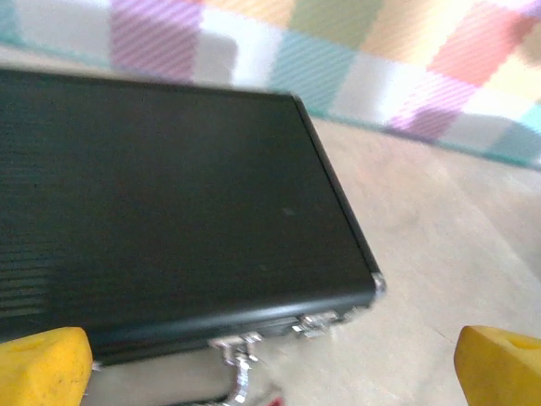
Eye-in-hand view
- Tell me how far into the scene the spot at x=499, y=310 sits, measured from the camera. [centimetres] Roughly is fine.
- 35 cm
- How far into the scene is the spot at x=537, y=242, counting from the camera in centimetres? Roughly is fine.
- 44 cm
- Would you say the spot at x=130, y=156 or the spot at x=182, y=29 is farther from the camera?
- the spot at x=182, y=29
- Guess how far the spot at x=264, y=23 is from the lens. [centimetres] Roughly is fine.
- 38 cm
